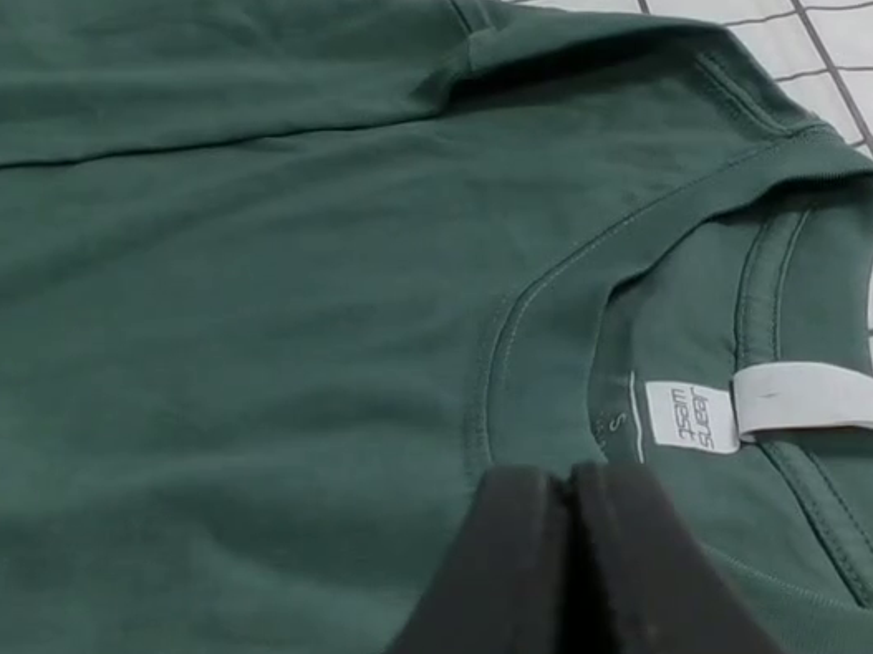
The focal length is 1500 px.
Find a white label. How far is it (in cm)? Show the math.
Location: (691, 409)
Edge pixels: (650, 413), (736, 421)
Size in the image = √((736 − 650)² + (421 − 413)²) = 86 px
Real size ≈ 1.8 cm
Distance from the camera = focal length × real size / size in the image = 1500 × 1.8 / 86 = 31.4 cm
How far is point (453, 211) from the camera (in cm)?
39.3
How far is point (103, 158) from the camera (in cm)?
43.5
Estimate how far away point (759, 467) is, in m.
0.302
